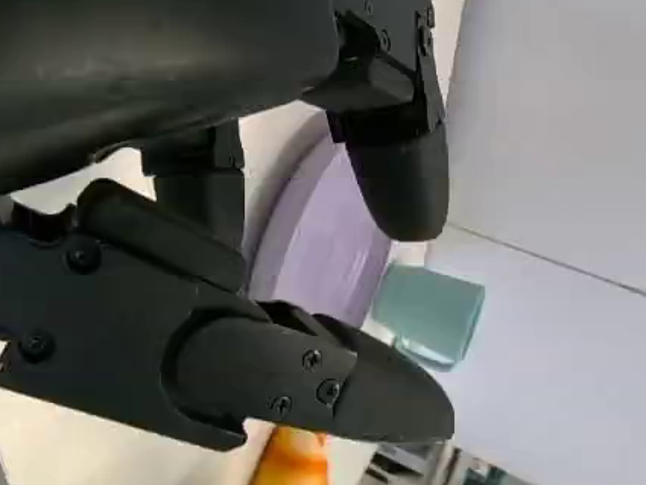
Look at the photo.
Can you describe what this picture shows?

Black robot fingers reach over a pale surface holding a light purple dish and a blue-green cup, with something orange and yellow partly visible at the bottom.

What's the as-the-crow-flies distance from the plate at (332, 250) to the point at (289, 478)? A rough figure will do.

roughly 171 mm

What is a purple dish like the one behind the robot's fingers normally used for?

Holding or serving food.

From where this photo was taken, how far away is the plate at (332, 250)? A rough figure will do.

roughly 429 mm

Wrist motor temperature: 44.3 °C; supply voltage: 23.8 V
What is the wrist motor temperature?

44.3 °C

In this picture, how far from the camera is the spot at pixel (636, 282)? A rough figure will do.

roughly 625 mm

Are the camera and the spot at pixel (488, 183) separated by more than 300 mm? True or false?

true

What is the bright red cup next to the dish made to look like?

The cup in view is not bright red; it is a pale blue-green.

